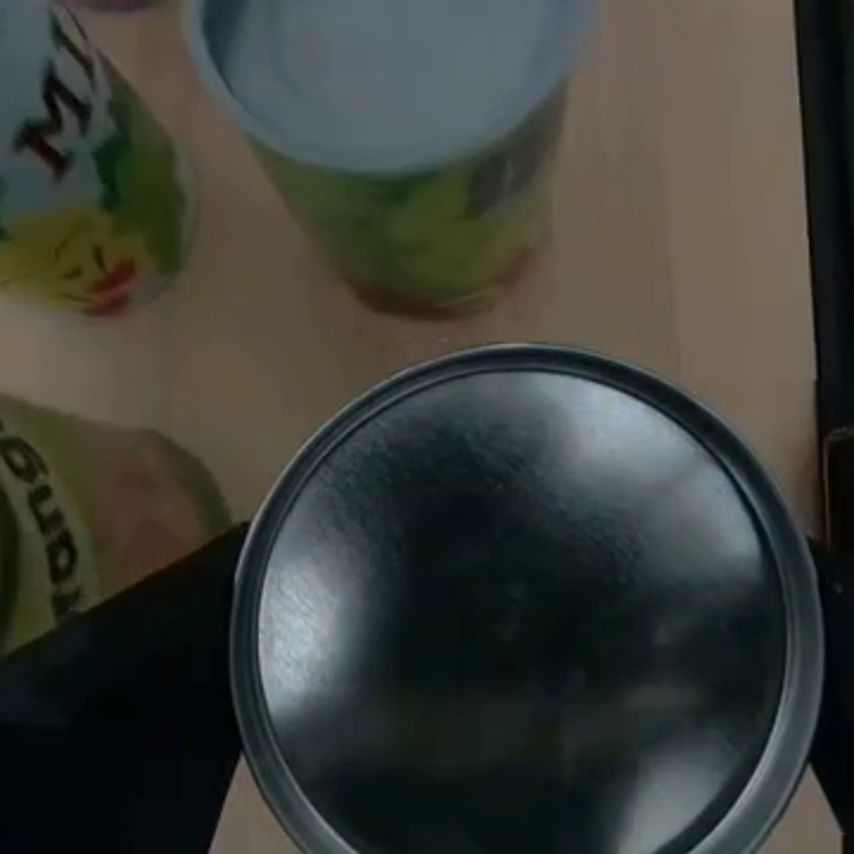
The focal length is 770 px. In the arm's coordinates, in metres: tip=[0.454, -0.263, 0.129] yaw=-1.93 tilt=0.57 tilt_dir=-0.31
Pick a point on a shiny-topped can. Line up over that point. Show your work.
Shiny-topped can: at (525, 591)
Where the gripper would land: (524, 568)
Error right in the picture ~ -0.001 m
Error up in the picture ~ -0.004 m
Picture right, in the arm's axes = (cos(yaw), sin(yaw)) = (cos(-1.93), sin(-1.93)) = (-0.352, -0.936)
Picture up, in the arm's axes = (-sin(yaw), cos(yaw)) = (0.936, -0.352)
Move = error right * picture right + error up * picture up = -0.001 * (-0.352, -0.936) + (-0.004) * (0.936, -0.352) = (-0.003, 0.002) m
New position = tip + move = (0.454, -0.263) + (-0.003, 0.002) = (0.451, -0.261) m
Distance to move = sqrt((-0.003)**2 + 0.002**2) = 0.004 m
Lined up before the move (within 0.02 m)? 0.004 < 0.02, so yes
